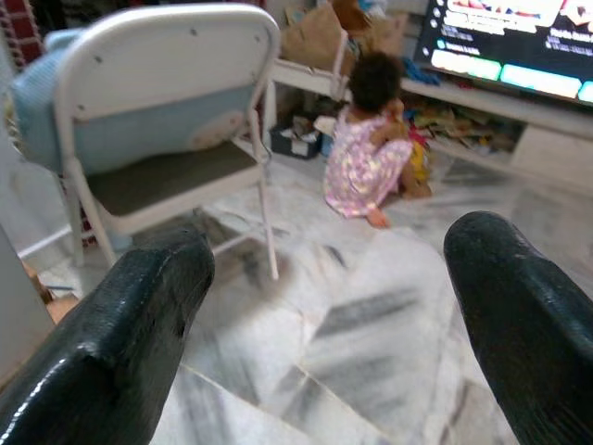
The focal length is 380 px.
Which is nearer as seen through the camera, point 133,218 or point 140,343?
point 140,343

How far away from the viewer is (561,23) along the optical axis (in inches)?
61.21

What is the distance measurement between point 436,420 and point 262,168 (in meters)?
0.715

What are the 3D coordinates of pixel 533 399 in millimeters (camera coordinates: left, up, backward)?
(-42, -32, -66)

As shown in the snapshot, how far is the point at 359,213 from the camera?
1.416 m

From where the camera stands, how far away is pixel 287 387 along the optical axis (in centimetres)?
87.9

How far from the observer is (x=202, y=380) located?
874mm

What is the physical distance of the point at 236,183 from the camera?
0.880m

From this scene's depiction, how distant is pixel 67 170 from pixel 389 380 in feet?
2.739

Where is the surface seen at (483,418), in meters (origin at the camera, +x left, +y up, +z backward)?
(-0.434, -0.462, -0.859)

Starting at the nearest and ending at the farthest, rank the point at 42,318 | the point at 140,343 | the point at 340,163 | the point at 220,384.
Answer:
the point at 140,343 → the point at 42,318 → the point at 220,384 → the point at 340,163

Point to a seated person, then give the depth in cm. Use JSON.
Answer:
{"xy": [365, 158], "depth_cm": 135.4}

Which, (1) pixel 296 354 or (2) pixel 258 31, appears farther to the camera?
(1) pixel 296 354

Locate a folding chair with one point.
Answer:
[157, 121]

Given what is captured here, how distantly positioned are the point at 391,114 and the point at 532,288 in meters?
1.381

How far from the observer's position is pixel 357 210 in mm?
1418

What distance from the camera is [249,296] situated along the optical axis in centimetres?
107.7

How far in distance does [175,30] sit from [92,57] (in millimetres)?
126

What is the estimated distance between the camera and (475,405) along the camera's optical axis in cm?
87.9
